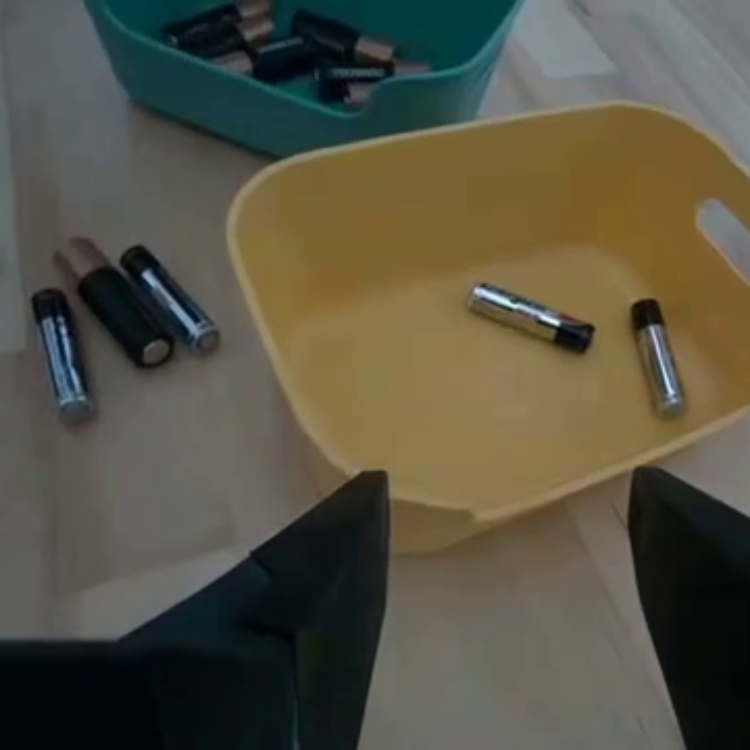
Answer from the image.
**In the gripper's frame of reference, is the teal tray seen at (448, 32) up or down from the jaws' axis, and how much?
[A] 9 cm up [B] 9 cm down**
A

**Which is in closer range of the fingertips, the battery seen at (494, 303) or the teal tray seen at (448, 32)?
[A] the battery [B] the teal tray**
A

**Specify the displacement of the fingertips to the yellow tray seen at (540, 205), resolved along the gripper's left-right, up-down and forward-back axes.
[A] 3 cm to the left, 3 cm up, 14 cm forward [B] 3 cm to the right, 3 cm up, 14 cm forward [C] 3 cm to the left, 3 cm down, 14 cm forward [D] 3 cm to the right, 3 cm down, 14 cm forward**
B

